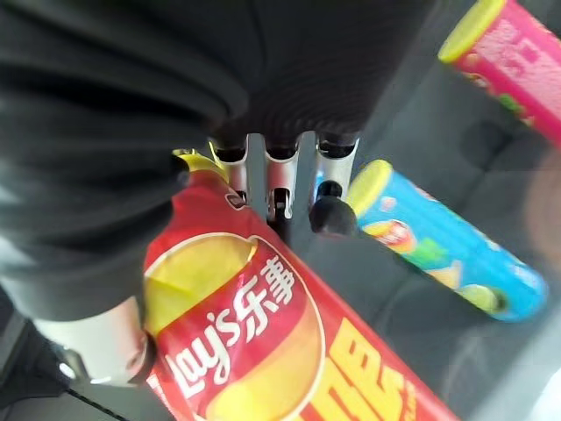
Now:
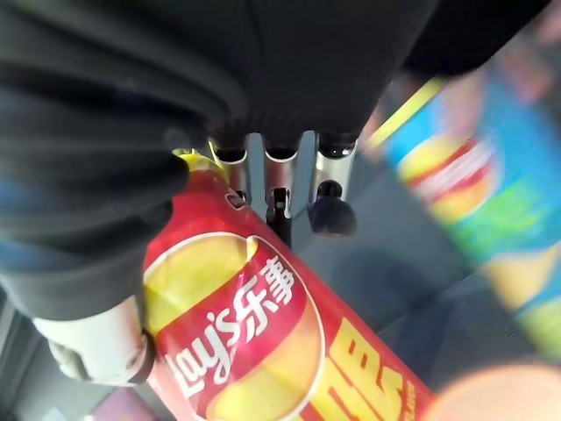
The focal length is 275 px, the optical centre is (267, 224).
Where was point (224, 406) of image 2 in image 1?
moved
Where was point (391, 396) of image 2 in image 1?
moved
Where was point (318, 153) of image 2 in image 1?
on the gripper
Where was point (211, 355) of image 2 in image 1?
moved
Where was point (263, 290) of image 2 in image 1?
moved
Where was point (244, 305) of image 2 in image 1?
moved
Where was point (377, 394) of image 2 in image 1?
moved
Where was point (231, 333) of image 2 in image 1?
moved
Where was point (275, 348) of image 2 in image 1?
moved
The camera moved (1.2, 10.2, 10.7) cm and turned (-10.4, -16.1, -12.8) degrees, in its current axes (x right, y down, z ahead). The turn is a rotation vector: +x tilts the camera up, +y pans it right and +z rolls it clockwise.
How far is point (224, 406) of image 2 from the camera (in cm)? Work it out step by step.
Match in image 1: it moved, so can't triangulate
Depth ≈ 8.4 cm
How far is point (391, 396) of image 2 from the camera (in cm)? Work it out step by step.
Match in image 1: it moved, so can't triangulate
Depth ≈ 8.6 cm
